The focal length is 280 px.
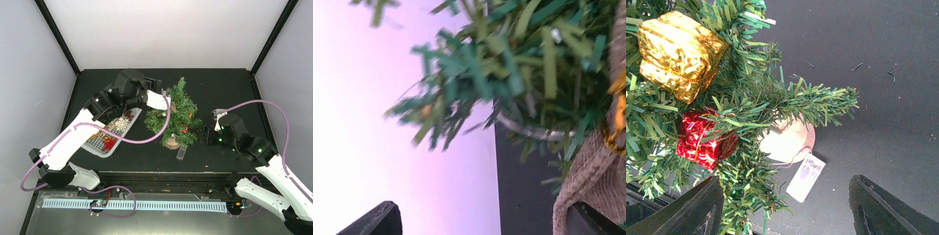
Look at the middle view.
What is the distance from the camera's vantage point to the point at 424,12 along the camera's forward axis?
2.175ft

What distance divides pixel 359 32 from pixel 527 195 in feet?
1.63

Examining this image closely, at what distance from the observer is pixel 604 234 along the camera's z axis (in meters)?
0.07

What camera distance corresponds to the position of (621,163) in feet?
0.33

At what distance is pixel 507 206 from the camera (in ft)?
2.20

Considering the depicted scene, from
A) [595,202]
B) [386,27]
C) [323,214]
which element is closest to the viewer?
[595,202]

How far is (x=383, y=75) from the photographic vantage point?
0.59m

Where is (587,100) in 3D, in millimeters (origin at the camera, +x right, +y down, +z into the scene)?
(37, -5, 85)

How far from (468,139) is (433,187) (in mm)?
141

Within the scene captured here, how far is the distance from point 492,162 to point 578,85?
63.2 cm

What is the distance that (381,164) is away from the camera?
0.56m

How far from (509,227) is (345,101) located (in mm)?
462

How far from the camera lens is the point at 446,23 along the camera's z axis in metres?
0.69

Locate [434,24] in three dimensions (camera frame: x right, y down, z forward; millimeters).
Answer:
(-83, -224, 673)

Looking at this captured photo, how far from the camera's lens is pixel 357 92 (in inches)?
21.86

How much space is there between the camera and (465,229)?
2.078 feet

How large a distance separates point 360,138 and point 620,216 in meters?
0.52

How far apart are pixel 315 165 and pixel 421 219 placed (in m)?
0.23

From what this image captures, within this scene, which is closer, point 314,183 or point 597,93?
point 597,93

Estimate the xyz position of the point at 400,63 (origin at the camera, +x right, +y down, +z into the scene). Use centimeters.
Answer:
(-14.9, -11.8, 61.2)

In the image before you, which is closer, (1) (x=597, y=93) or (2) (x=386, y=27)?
(1) (x=597, y=93)

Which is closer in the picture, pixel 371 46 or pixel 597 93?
pixel 597 93

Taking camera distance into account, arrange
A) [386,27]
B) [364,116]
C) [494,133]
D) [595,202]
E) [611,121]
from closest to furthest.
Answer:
[611,121]
[595,202]
[364,116]
[386,27]
[494,133]
